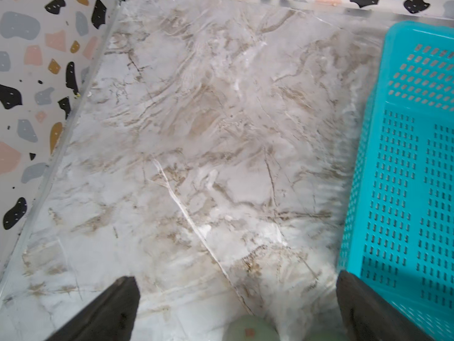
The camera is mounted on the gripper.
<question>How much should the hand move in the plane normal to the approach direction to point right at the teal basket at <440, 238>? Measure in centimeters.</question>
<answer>28.7 right, then 13.0 down</answer>
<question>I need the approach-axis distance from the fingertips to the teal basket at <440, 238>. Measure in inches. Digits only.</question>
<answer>6.2</answer>
